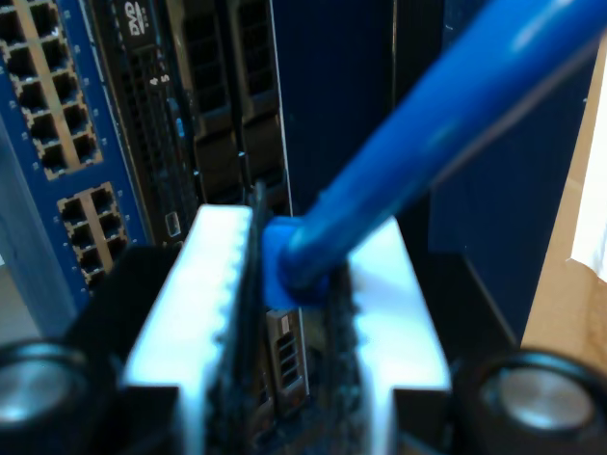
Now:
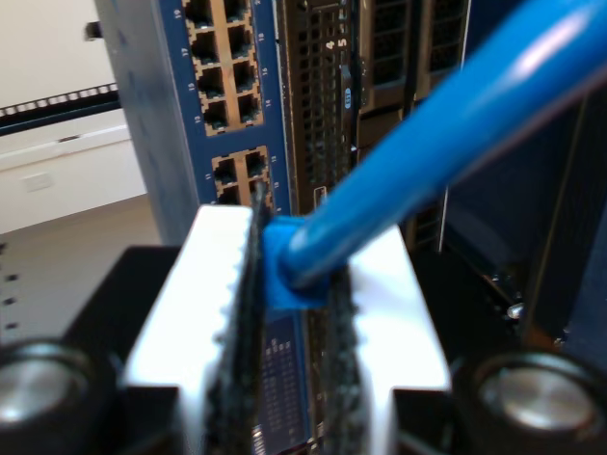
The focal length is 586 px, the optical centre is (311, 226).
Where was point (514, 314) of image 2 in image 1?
hidden
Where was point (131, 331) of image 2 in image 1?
on the gripper
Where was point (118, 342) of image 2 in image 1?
on the gripper
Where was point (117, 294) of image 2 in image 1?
on the gripper
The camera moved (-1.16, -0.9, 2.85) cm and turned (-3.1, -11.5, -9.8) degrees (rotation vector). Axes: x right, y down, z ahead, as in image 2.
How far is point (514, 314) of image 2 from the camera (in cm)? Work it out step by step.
Same point in image 1: hidden, so can't triangulate
Estimated depth ≈ 47.4 cm
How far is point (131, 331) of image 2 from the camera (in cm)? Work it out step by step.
Same point in image 1: it moves with the camera, so can't triangulate
Estimated depth ≈ 7.3 cm
